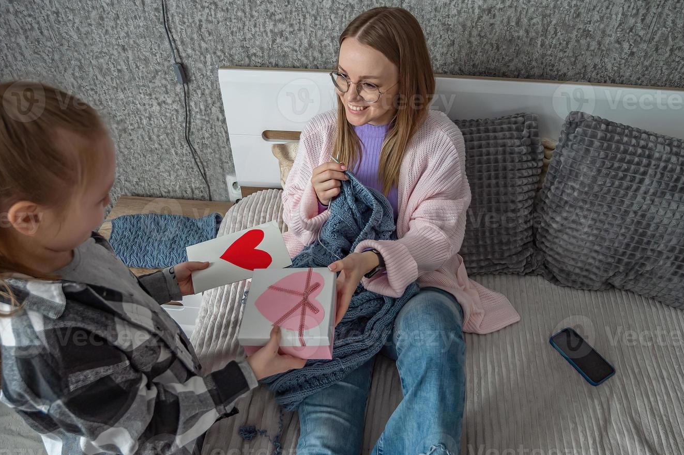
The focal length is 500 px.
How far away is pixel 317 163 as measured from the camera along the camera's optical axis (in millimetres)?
1236

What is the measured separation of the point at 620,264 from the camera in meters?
1.26

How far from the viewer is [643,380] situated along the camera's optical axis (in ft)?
3.60

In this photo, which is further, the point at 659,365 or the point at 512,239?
the point at 512,239

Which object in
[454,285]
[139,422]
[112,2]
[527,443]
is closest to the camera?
[139,422]

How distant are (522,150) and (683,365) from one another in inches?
24.6

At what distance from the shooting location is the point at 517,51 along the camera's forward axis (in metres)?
1.37

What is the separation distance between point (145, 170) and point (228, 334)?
0.90 m

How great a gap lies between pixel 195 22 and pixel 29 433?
3.93 ft

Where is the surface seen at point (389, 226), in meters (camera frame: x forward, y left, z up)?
(1.14, -0.11, 0.00)

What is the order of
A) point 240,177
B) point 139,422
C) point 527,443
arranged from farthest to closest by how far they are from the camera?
point 240,177 > point 527,443 > point 139,422

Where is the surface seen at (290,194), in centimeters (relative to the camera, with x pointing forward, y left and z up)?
(128, 13, 8)

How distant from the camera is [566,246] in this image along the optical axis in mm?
1289

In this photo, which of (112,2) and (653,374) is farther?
(112,2)

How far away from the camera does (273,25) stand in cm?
141

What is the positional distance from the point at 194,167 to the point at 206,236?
32cm

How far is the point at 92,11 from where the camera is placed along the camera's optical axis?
1.43 m

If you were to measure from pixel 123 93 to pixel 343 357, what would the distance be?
114 cm

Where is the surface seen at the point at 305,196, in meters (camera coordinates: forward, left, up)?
(1.19, 0.09, 0.07)

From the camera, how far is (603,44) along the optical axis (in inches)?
52.3

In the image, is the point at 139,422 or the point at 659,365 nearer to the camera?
the point at 139,422

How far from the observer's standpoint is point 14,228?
2.13 feet

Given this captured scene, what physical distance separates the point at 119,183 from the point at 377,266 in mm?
1180
